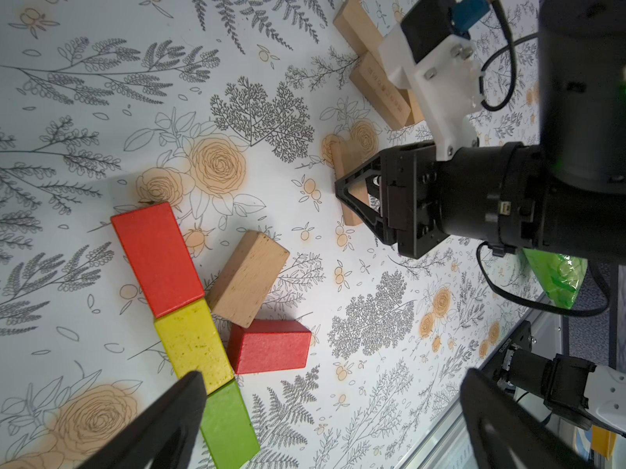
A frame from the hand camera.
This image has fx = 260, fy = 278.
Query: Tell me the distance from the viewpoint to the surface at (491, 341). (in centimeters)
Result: Roughly 44.6 centimeters.
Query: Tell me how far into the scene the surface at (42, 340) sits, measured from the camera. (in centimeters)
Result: Roughly 16.0 centimeters.
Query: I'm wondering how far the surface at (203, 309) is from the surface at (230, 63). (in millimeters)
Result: Roughly 167 millimeters.
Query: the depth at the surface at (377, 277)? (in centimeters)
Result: Roughly 29.2 centimeters.
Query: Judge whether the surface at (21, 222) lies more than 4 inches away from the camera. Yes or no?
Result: Yes.
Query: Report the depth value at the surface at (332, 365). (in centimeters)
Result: Roughly 26.8 centimeters.
